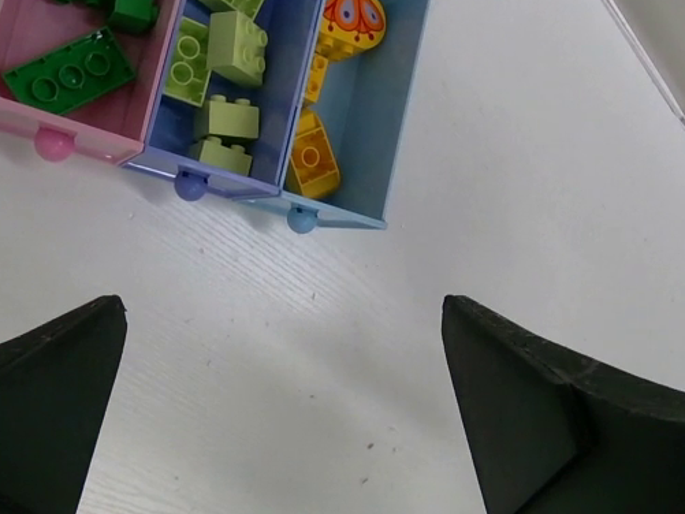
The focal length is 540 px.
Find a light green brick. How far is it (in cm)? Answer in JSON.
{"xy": [237, 43], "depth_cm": 30.5}
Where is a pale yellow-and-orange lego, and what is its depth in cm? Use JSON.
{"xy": [353, 23], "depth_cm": 34.7}
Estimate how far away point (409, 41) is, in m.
0.34
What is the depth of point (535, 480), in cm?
9.2
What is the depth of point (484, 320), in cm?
11.9
